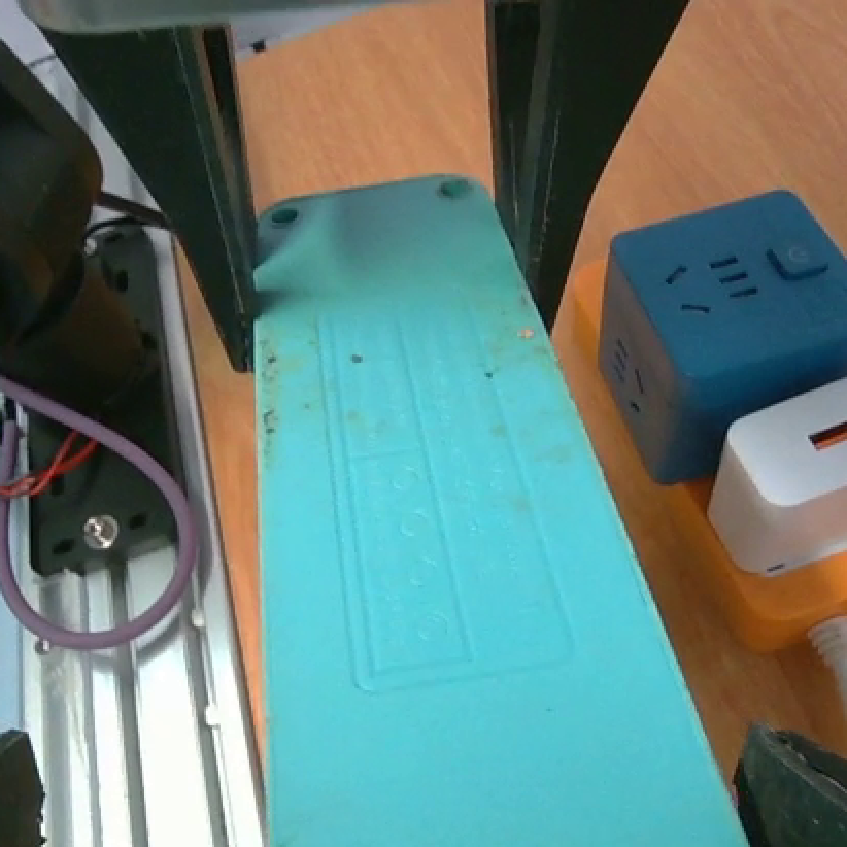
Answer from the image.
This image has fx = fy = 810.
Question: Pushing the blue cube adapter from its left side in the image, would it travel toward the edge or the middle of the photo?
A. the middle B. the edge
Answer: B

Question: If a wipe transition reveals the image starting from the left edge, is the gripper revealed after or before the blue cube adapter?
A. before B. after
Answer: A

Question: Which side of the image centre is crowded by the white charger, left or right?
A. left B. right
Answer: B

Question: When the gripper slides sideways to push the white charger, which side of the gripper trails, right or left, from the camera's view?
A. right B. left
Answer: B

